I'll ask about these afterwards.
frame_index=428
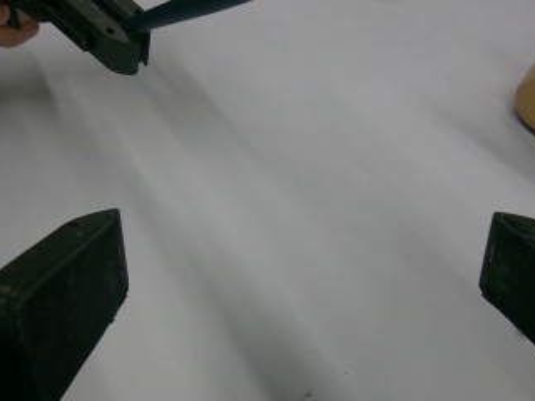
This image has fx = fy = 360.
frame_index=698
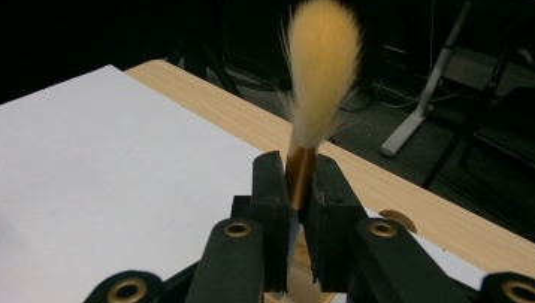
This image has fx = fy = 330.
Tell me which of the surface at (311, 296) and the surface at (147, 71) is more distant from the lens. The surface at (147, 71).
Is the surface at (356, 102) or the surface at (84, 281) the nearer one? The surface at (84, 281).
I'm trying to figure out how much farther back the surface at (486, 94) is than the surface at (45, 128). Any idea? 459mm.
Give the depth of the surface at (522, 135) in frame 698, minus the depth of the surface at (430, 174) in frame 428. 671mm.
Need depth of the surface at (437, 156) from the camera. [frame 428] 211mm.
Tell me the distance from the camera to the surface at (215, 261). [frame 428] 184mm.
